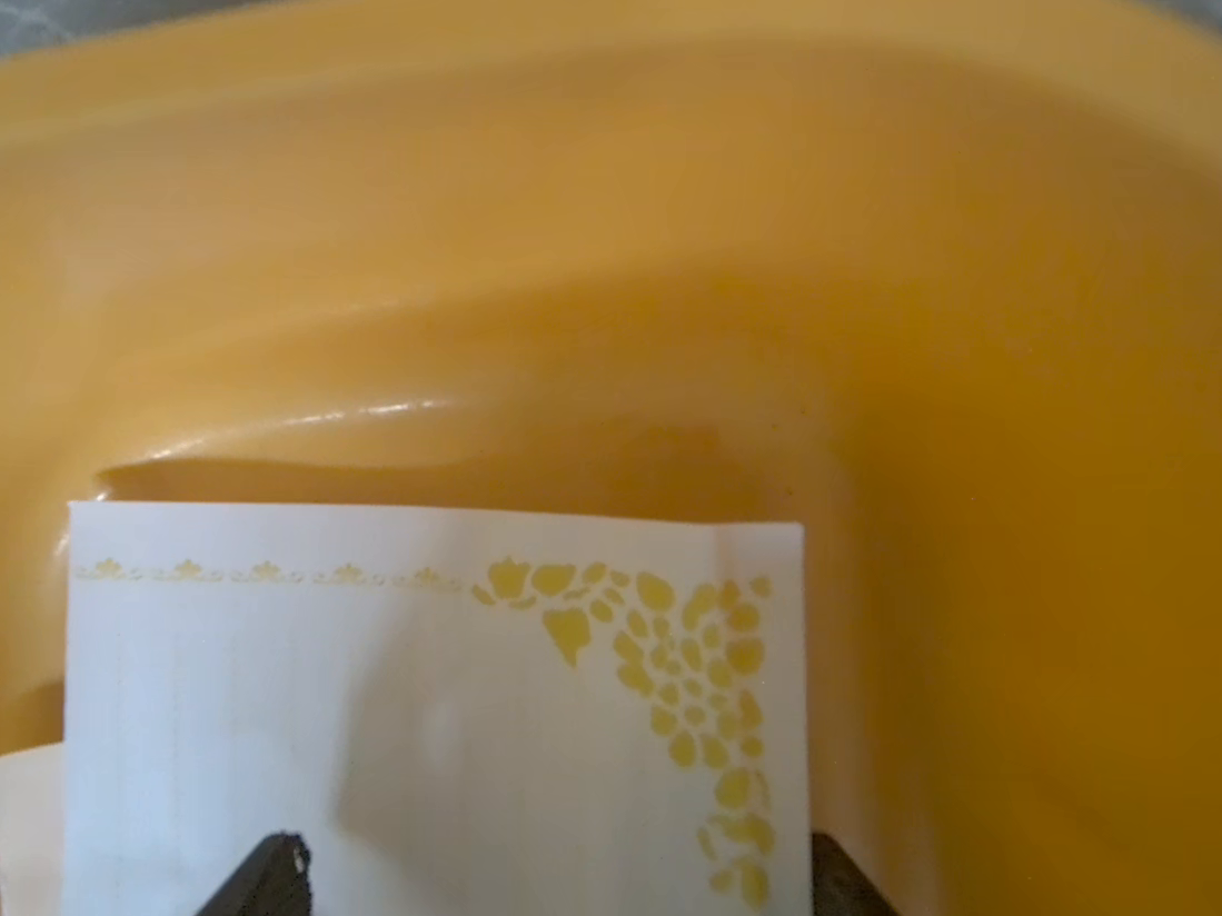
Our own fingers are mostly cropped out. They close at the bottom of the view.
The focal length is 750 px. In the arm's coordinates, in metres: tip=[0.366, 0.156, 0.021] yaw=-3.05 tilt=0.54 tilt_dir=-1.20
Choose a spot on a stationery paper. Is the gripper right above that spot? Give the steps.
Stationery paper: at (431, 758)
Where the gripper would land: (536, 877)
Offset right in the image ≈ -0.013 m
Offset up in the image ≈ 0.013 m
Image right, in the arm's axes = (cos(yaw), sin(yaw)) = (cos(-3.05), sin(-3.05)) = (-0.996, -0.091)
Image up, in the arm's axes = (-sin(yaw), cos(yaw)) = (0.091, -0.996)
Move = offset right × image right + offset up × image up = -0.013 × (-0.996, -0.091) + 0.013 × (0.091, -0.996) = (0.014, -0.012) m
Target = tip + move = (0.366, 0.156) + (0.014, -0.012) = (0.380, 0.144) m
Length of the move = √(0.014² + (-0.012)²) = 0.018 m
Lined up (within 0.02 m)? 0.018 < 0.02, so yes
